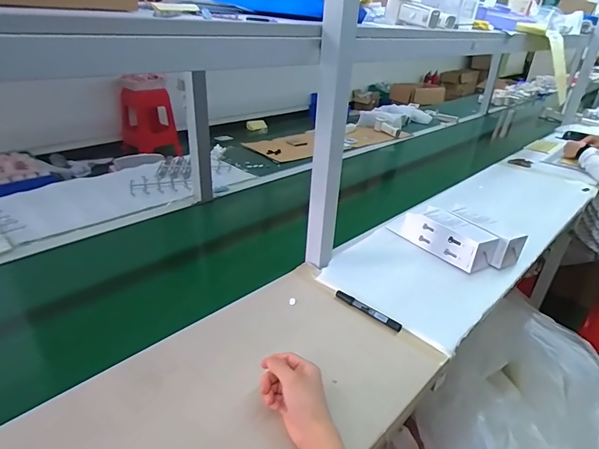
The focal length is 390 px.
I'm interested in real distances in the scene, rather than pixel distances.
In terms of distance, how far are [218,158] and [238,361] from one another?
2.994ft

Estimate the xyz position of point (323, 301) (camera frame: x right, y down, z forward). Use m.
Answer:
(0.044, 0.142, 0.712)

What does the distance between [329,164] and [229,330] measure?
1.114 ft

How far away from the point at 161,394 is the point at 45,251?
0.51m

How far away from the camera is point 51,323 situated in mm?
644

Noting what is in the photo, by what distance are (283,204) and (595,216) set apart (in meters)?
1.18

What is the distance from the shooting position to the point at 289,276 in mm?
776

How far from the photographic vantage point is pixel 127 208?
1.01 metres

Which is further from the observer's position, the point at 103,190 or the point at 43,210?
the point at 103,190

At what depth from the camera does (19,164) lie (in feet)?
7.74

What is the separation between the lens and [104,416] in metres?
0.49

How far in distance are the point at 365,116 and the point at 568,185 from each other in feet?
2.98

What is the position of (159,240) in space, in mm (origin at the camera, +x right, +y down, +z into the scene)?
(-373, 42, 1033)

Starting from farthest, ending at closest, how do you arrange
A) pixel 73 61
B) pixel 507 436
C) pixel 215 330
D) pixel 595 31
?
pixel 595 31 → pixel 507 436 → pixel 215 330 → pixel 73 61

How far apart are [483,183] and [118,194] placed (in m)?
1.12

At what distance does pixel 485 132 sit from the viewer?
2369 mm

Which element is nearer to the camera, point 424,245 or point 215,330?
point 215,330

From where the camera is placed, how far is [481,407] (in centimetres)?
88.6

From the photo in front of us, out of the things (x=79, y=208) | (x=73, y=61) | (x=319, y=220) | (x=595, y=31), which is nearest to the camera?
(x=73, y=61)

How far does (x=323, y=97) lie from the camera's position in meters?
0.66

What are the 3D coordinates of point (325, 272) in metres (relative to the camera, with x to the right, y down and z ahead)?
(0.054, 0.099, 0.796)

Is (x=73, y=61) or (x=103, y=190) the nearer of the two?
(x=73, y=61)

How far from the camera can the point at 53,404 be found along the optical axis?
50.8cm
